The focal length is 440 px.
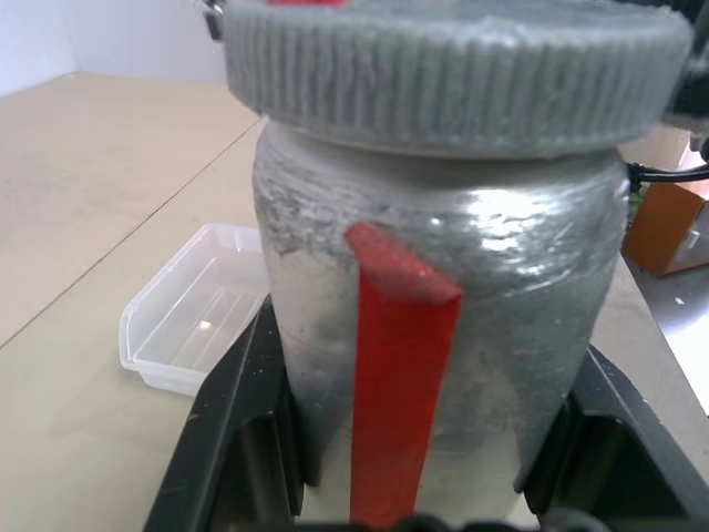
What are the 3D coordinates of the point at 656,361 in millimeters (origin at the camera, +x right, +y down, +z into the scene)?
(169, 53, 242)

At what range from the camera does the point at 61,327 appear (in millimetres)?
274

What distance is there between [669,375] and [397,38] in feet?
0.87

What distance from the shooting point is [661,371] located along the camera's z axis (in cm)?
23.6

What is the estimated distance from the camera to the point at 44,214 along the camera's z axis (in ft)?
1.23

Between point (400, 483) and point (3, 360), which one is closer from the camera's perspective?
point (400, 483)

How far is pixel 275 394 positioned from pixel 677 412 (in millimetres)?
236

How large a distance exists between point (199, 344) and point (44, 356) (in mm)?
91

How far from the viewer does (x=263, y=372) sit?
0.06 meters

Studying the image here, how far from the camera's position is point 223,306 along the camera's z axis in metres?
0.29

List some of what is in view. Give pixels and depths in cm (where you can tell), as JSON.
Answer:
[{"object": "silvery jar", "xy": [433, 334], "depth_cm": 5.7}, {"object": "clear plastic box", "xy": [188, 323]}]

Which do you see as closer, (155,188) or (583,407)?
(583,407)

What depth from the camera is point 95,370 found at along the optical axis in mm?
247

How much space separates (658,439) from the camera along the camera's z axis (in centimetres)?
5.8

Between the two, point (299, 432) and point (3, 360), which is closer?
point (299, 432)

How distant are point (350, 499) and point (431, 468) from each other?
1.5cm

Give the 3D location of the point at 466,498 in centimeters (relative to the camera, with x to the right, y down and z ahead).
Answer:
(1.7, 3.5, 6.5)

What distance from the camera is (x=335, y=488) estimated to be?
0.222 feet
